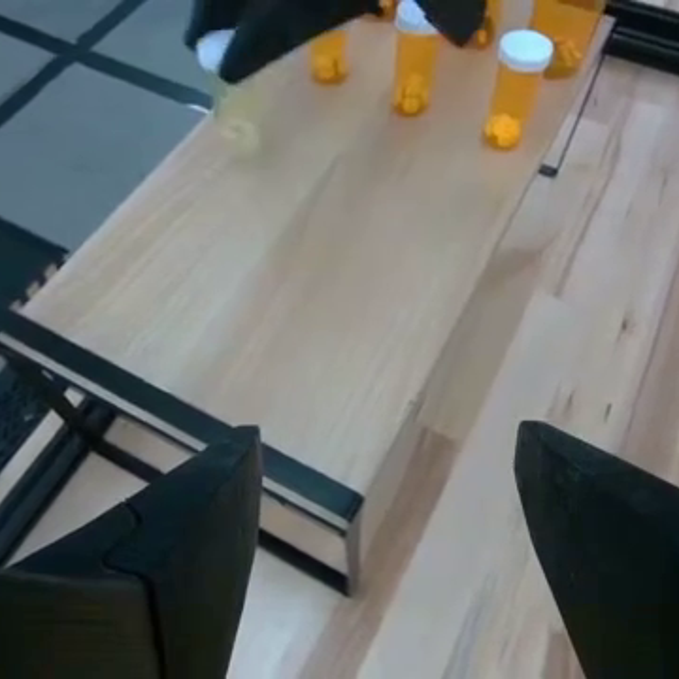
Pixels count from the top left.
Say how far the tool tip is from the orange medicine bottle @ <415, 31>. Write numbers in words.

twenty-nine centimetres

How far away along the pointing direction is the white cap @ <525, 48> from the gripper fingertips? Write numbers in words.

twenty-five centimetres

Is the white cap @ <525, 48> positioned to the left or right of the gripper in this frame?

right

